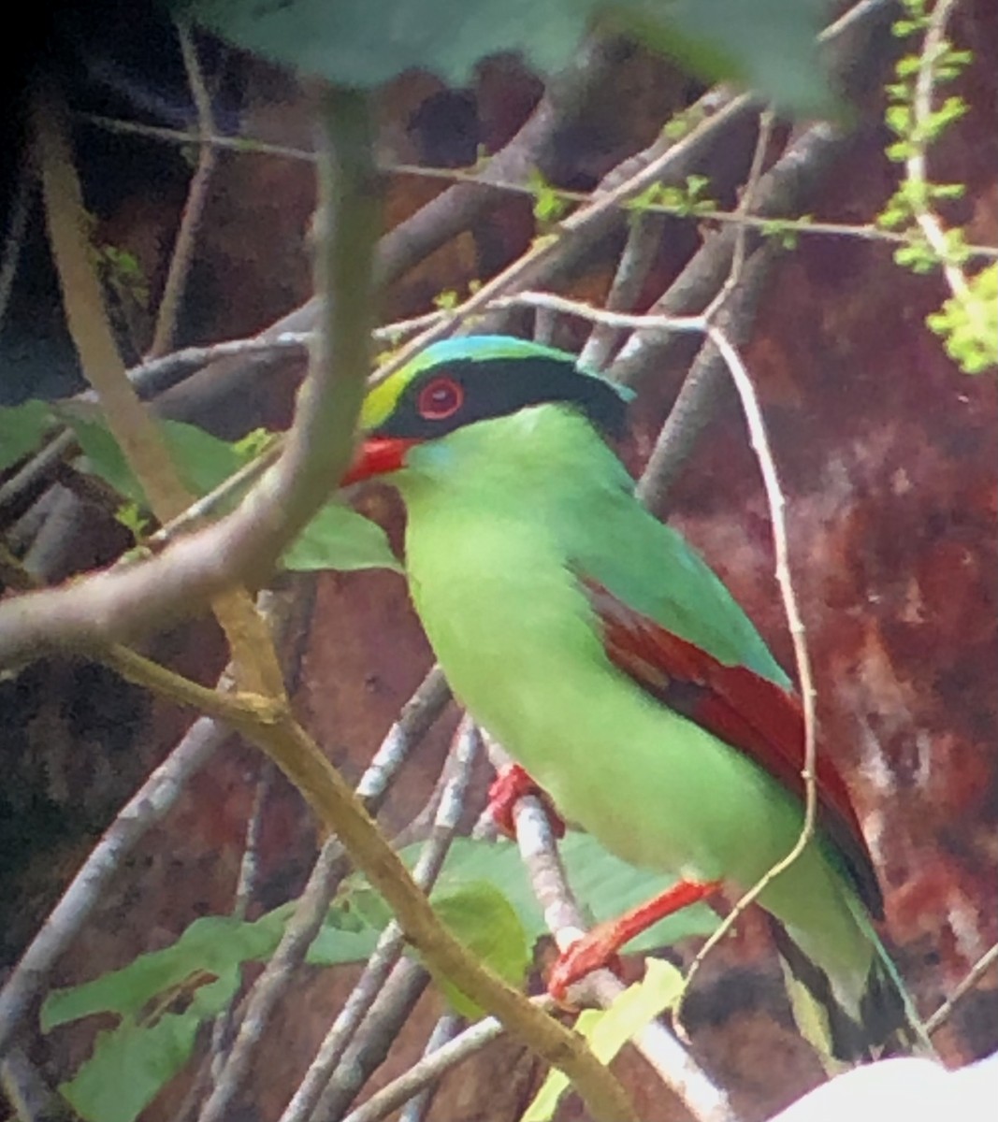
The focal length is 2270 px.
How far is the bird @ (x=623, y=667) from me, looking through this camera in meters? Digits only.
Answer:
0.509
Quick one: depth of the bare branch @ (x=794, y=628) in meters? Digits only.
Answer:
0.463
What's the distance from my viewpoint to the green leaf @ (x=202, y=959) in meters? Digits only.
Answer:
0.563
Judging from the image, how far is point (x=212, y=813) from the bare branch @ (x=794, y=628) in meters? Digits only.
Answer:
0.248
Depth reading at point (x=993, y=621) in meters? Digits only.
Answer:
0.645
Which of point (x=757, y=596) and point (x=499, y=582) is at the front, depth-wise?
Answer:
point (x=499, y=582)
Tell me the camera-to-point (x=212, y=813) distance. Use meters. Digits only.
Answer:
0.656
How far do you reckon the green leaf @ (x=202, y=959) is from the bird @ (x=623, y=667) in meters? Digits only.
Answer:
0.137
